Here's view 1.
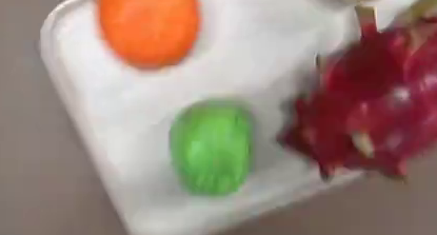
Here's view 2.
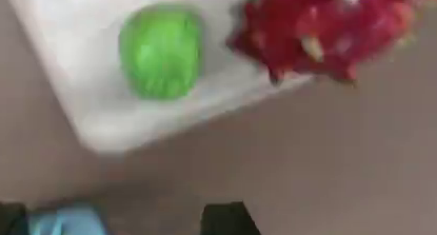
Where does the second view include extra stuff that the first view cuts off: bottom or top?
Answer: bottom
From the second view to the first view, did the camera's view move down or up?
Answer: up
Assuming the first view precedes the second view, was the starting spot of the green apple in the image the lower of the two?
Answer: yes
